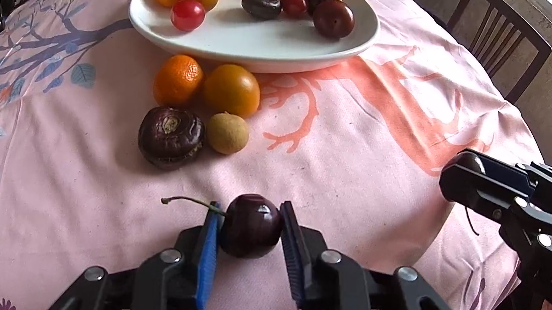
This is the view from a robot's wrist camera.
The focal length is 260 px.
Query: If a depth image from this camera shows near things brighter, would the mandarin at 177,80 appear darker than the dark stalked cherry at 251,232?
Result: yes
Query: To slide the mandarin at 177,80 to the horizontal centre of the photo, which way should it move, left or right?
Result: right
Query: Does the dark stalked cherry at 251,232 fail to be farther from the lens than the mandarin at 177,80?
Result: yes
